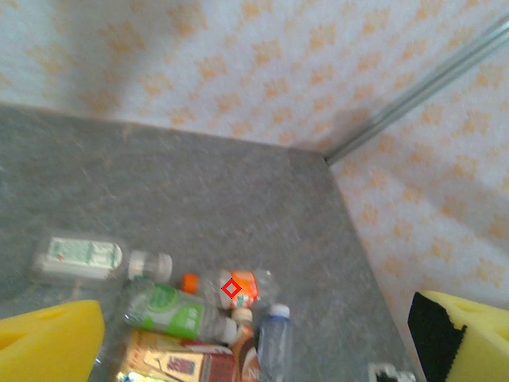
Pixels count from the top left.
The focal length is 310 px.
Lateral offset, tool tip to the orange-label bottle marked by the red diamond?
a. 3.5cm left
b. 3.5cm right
a. 3.5cm left
